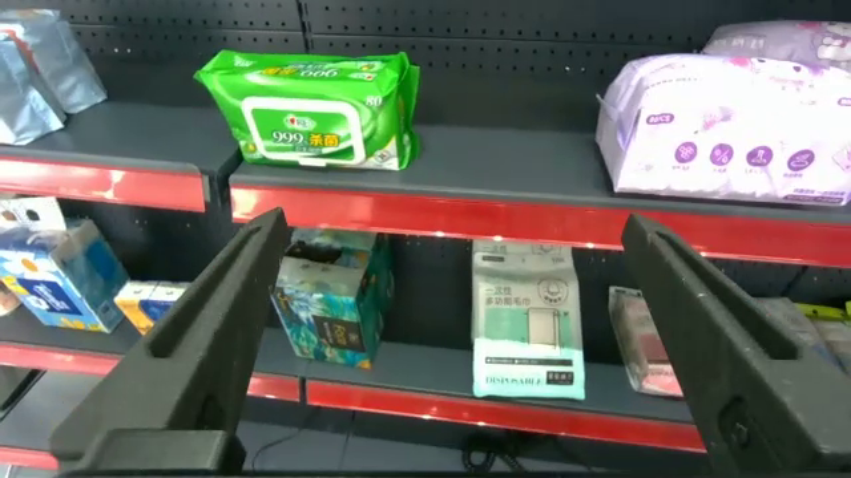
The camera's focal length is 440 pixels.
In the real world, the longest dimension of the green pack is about 0.185 meters.
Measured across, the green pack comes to 0.107 meters.
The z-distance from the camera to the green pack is 0.398 meters.
